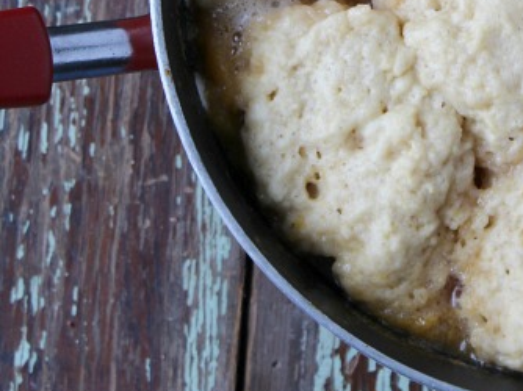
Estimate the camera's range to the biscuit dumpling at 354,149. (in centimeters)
60.6 centimeters.
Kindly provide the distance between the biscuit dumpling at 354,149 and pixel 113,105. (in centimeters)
I get 13.6 centimeters.
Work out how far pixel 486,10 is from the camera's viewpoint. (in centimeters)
Looks like 59.7 centimeters.
